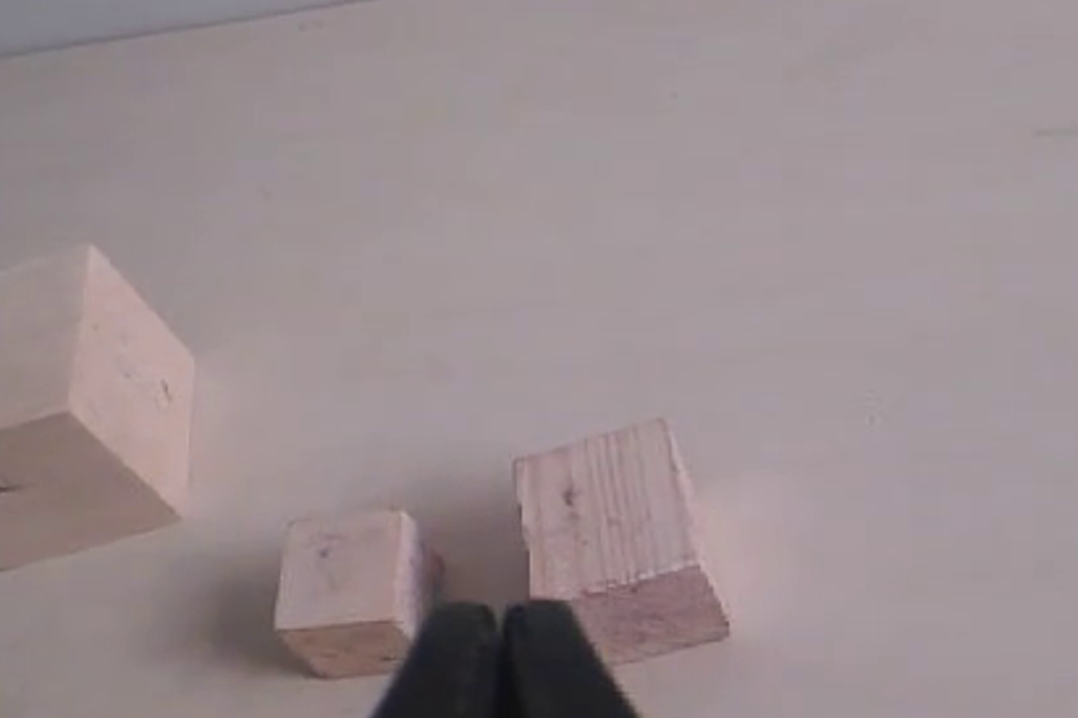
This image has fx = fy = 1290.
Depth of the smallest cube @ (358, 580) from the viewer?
It's 39.9 centimeters away.

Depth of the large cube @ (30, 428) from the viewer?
It's 43.4 centimeters away.

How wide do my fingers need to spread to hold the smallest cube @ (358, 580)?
Somewhere near 4.8 centimeters.

